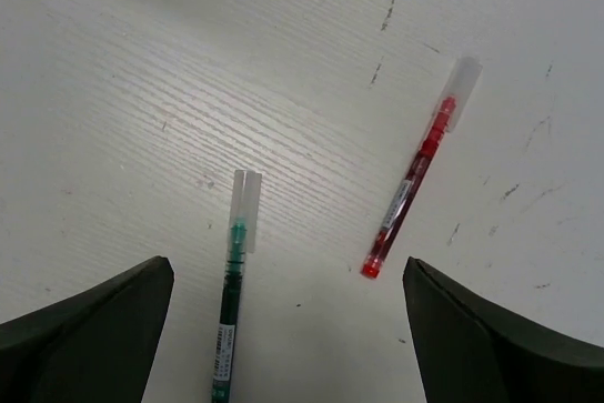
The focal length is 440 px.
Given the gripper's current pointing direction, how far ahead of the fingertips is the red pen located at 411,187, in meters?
0.092 meters
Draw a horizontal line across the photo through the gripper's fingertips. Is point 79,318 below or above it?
below
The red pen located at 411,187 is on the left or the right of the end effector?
right
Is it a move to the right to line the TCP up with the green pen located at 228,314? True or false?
false
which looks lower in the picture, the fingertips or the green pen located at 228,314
the green pen located at 228,314
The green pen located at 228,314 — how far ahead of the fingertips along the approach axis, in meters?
0.027 meters
